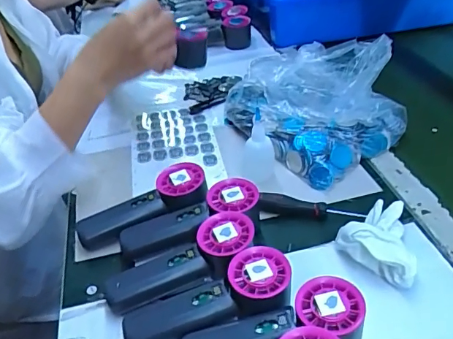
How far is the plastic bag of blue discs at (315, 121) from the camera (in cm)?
65.3
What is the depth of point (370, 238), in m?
0.44
